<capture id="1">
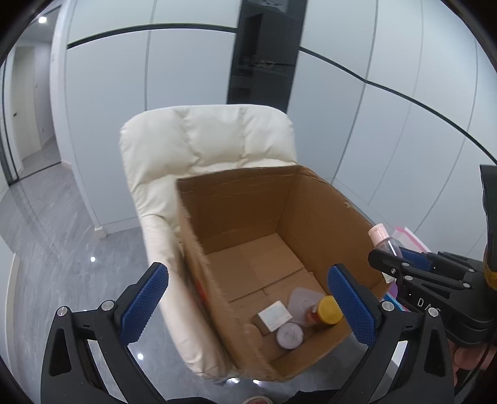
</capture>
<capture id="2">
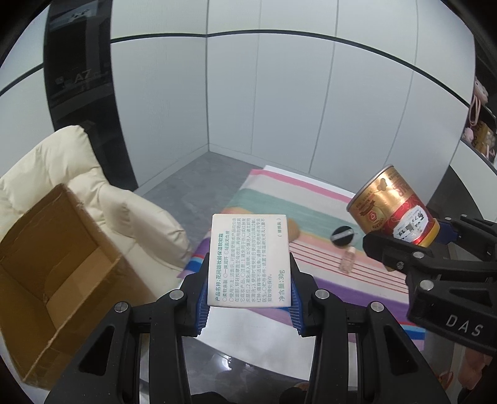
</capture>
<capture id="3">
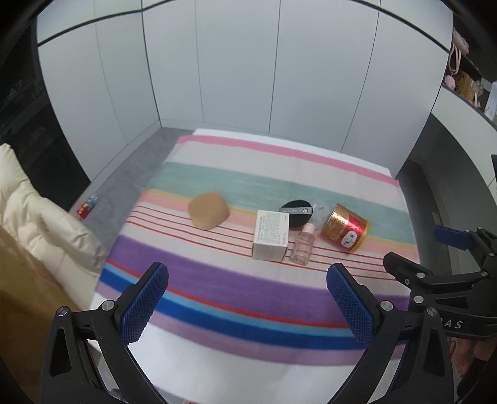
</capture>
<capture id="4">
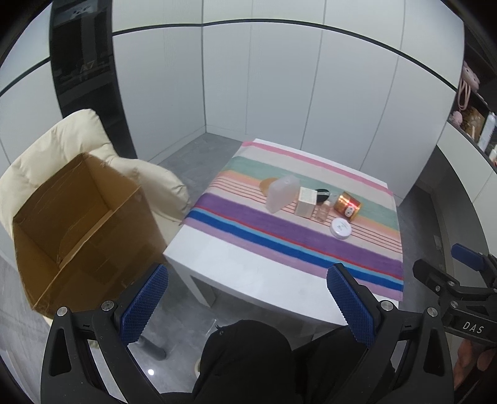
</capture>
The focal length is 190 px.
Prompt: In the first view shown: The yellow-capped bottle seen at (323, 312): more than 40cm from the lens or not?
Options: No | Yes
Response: No

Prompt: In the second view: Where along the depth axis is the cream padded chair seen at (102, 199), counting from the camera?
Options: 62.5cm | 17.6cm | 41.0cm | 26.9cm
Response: 41.0cm

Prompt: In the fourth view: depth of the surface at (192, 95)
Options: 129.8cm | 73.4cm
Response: 129.8cm

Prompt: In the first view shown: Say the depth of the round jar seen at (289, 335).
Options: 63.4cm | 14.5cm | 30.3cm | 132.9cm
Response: 30.3cm

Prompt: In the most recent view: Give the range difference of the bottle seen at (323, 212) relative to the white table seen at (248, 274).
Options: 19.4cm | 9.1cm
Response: 9.1cm

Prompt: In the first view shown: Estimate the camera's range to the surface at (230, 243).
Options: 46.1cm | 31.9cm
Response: 46.1cm

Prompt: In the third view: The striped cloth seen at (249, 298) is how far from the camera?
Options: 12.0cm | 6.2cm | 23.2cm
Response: 23.2cm

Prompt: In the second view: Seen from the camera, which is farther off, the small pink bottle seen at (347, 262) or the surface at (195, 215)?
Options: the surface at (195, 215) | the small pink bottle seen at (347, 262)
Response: the surface at (195, 215)

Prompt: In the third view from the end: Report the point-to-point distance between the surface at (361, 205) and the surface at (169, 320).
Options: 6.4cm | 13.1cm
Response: 13.1cm

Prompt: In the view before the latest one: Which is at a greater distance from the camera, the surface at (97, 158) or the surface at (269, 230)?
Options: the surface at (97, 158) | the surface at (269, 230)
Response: the surface at (97, 158)

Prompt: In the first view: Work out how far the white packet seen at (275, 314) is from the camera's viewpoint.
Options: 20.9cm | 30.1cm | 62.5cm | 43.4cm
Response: 30.1cm

